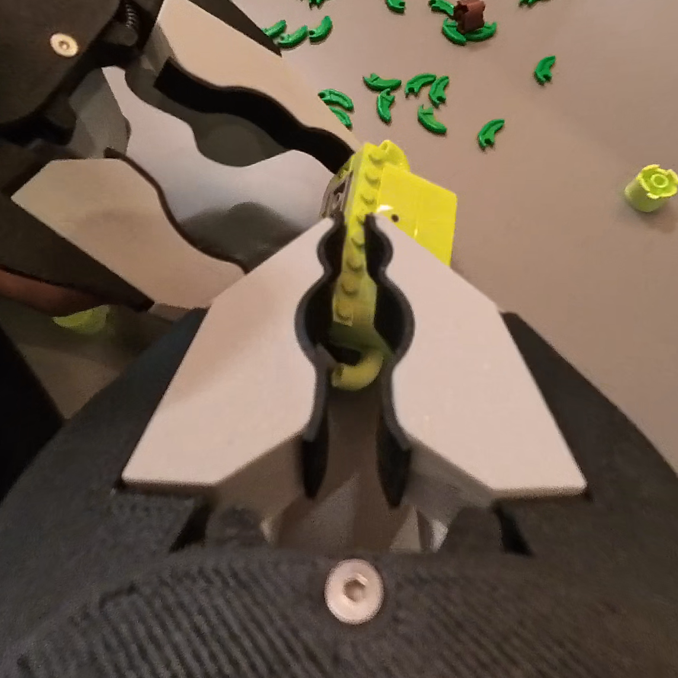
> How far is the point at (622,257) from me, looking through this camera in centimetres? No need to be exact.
19 cm.
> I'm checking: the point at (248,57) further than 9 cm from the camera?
Yes.
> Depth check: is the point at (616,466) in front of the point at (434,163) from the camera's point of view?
Yes.
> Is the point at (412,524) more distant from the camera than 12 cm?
Yes.
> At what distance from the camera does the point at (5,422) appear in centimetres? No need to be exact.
It's about 17 cm away.
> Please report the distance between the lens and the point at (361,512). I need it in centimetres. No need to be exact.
That's 18 cm.
